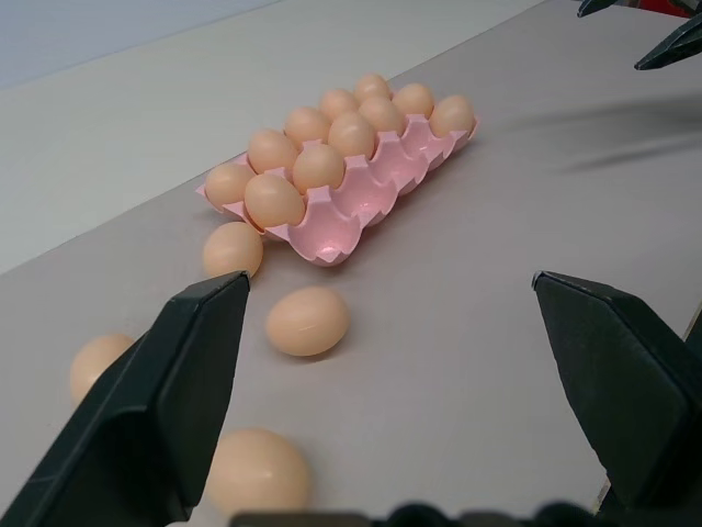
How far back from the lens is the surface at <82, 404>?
0.061 m
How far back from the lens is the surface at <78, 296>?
0.281 m
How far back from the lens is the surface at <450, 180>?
0.344 m
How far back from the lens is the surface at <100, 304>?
0.274 m
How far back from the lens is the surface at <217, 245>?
0.266 m
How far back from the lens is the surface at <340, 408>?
0.212 m
